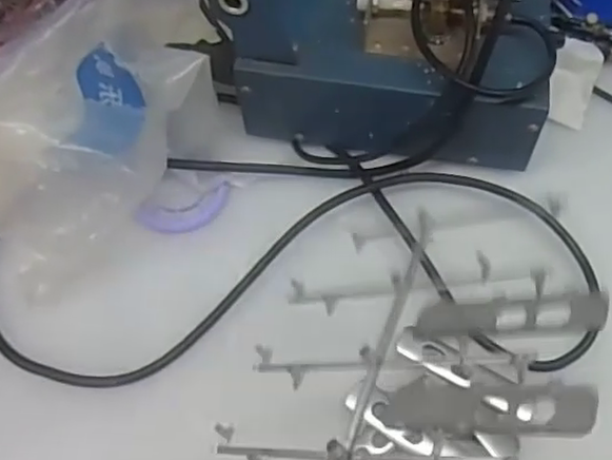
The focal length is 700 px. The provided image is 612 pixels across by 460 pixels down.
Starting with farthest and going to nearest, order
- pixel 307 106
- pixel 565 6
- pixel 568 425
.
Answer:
1. pixel 565 6
2. pixel 307 106
3. pixel 568 425

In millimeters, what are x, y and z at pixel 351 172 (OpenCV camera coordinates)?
(29, -36, 429)

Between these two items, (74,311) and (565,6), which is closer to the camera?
(74,311)

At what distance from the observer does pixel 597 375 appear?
35.9 cm

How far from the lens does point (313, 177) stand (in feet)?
1.41

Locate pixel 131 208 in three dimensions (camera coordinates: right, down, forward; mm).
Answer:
(-92, -12, 391)

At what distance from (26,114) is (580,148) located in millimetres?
336

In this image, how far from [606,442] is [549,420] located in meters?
0.03

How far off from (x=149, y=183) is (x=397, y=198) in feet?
0.46

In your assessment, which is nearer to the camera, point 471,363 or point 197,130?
point 471,363

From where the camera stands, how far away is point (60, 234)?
15.29 inches

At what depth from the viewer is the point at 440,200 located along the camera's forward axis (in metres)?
0.41

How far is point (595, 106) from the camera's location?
1.468ft

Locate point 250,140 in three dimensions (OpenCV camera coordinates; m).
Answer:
(-0.034, -0.056, 0.442)

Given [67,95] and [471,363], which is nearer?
[471,363]

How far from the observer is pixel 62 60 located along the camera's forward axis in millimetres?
395

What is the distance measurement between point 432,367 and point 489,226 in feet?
0.31

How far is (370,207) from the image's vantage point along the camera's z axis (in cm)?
40.9

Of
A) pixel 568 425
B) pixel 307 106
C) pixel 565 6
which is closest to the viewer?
pixel 568 425

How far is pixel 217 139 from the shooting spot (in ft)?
1.39

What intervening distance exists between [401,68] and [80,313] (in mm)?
216

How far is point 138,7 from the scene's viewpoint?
41.6 centimetres

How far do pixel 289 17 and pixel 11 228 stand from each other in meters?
0.20
